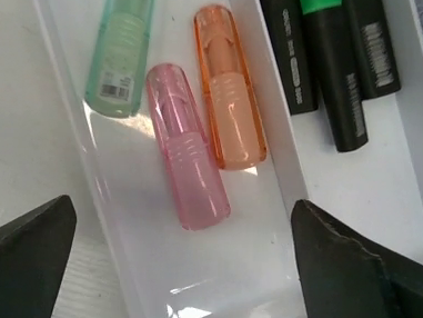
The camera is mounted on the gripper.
Question: Is the pink marker at (190, 156) left or right of the gripper, and by how much (m)? Use a full sentence.
Answer: The lateral shift required before the jaws line up with the pink marker at (190, 156) is 0.001 metres right.

